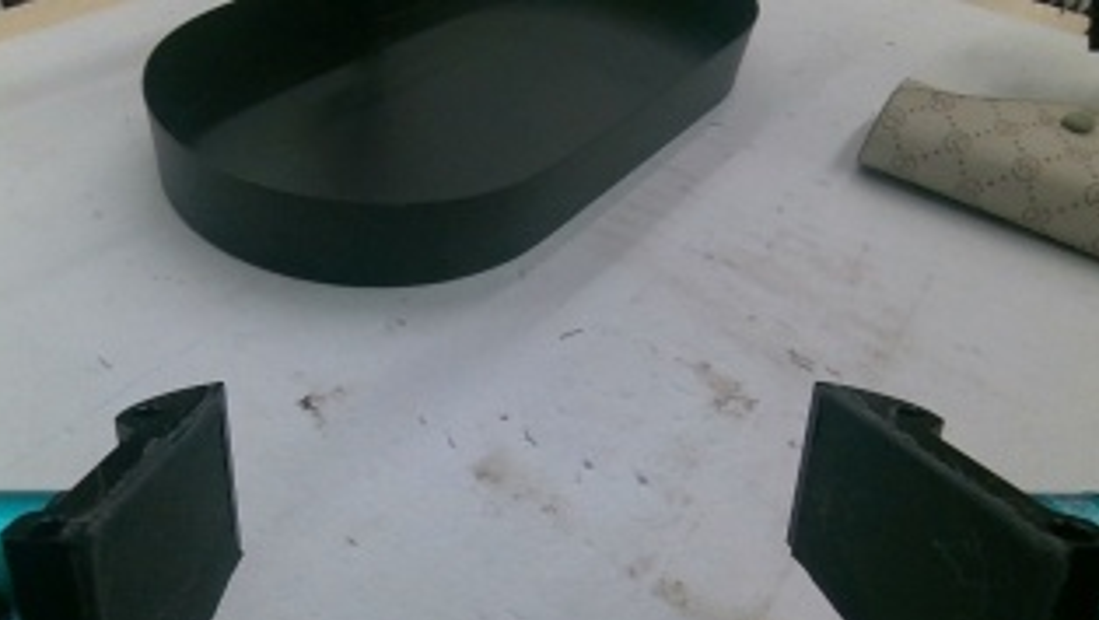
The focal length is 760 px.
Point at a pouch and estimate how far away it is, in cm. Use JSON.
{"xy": [1037, 166], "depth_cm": 27.2}
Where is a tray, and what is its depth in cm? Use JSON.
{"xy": [442, 134], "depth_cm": 29.8}
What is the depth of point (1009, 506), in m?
0.072
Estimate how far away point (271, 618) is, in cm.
16.2
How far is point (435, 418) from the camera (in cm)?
20.3
